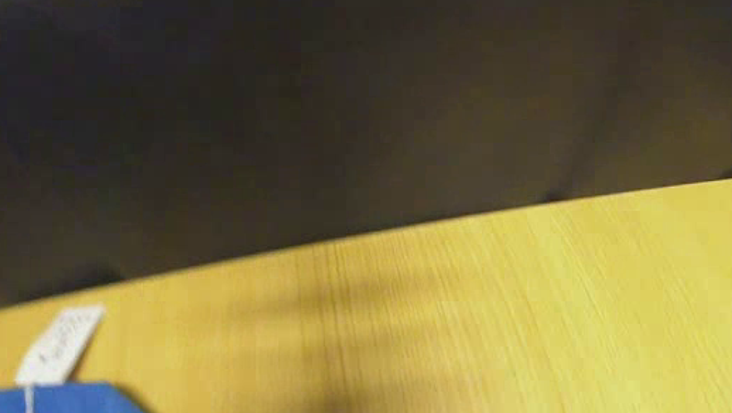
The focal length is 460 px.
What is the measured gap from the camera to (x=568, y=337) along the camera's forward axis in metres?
0.25

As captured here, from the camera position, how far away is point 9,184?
9.02 inches

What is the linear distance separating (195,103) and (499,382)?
0.778 ft

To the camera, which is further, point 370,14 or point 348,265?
point 348,265

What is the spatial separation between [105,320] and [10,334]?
0.11 meters

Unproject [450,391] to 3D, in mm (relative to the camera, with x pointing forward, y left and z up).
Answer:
(229, -51, -111)

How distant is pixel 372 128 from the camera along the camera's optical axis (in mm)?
263

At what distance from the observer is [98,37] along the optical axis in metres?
0.18

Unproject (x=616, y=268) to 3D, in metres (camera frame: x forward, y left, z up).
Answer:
(0.283, -0.179, -0.037)

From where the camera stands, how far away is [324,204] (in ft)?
1.01

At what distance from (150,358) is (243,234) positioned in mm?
121

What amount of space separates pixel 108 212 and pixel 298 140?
142mm

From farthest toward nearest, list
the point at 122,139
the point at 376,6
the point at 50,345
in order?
1. the point at 50,345
2. the point at 122,139
3. the point at 376,6

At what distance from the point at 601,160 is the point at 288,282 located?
25.8 centimetres

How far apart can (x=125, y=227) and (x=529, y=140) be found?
28.4 cm

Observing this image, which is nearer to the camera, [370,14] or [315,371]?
[370,14]

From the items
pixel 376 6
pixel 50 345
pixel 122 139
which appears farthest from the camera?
pixel 50 345

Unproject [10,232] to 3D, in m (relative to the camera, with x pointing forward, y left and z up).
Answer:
(0.261, 0.258, -0.008)

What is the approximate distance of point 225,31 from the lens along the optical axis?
0.20 metres

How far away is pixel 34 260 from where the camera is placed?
11.44 inches

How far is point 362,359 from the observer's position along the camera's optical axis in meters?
0.25

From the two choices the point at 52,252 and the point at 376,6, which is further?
the point at 52,252

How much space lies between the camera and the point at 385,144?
0.28 meters
